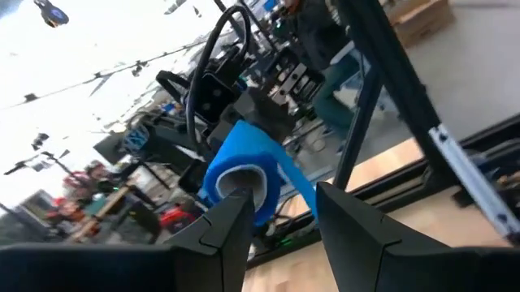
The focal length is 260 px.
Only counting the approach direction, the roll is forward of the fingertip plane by 5 centimetres.
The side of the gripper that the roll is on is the left.
